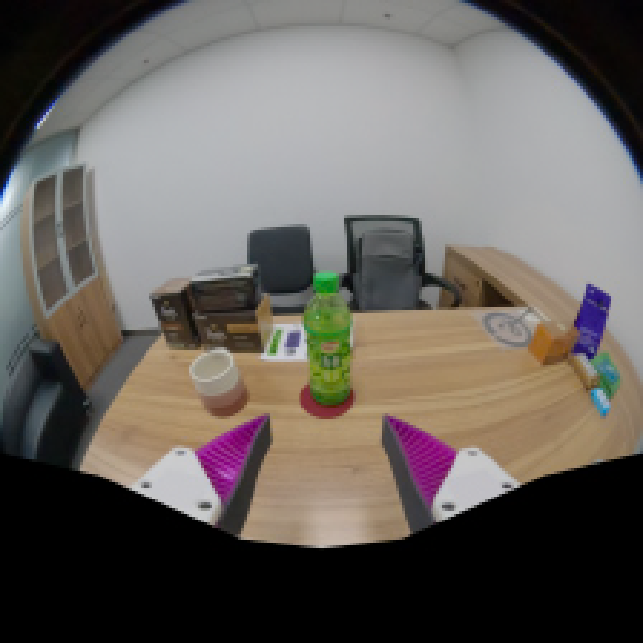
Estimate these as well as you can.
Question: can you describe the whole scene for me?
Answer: it's a fisheye view of a small office with a wooden desk holding a drink bottle, a cup, some dark boxes and a few small colorful packages. two dark office chairs sit behind the desk against plain white walls. there's a wooden cabinet with glass doors off to the left.

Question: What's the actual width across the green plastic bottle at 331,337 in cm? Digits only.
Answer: 5.2

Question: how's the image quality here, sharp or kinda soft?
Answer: a bit soft and low-res

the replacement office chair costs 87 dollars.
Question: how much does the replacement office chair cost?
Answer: it costs 87 dollars.

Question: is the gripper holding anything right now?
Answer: no, the gripper is open and isn't holding anything.

